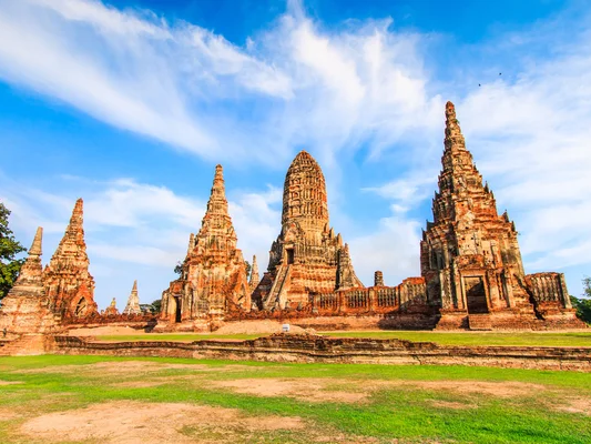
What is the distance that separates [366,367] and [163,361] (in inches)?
239

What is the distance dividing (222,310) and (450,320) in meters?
15.8

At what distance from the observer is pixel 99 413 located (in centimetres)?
499

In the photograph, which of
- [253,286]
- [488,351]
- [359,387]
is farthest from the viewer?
[253,286]

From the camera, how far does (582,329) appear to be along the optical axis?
21.2m

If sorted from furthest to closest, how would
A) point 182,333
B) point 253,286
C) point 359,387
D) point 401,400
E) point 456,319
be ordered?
point 253,286 > point 182,333 > point 456,319 > point 359,387 > point 401,400

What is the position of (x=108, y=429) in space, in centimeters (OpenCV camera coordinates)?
(-199, 220, 430)

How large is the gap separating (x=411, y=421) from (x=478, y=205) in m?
35.0

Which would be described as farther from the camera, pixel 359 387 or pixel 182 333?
pixel 182 333

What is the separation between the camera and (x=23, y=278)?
20.1 m

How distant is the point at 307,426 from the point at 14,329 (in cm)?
1987

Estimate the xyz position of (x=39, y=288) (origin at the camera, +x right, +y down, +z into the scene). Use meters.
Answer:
(-12.86, 3.32, 20.30)

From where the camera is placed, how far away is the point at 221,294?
3010 centimetres

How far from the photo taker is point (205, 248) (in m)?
31.3

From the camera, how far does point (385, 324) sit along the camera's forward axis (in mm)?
26473

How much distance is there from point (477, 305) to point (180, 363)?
21323mm

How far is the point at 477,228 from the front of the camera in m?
31.7

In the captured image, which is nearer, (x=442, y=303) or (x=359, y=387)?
(x=359, y=387)

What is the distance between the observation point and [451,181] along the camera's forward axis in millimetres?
35827

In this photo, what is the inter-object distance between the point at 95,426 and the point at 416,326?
941 inches

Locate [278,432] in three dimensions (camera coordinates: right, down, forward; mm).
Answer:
(-168, 2129, 4089)

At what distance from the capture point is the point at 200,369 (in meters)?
9.74
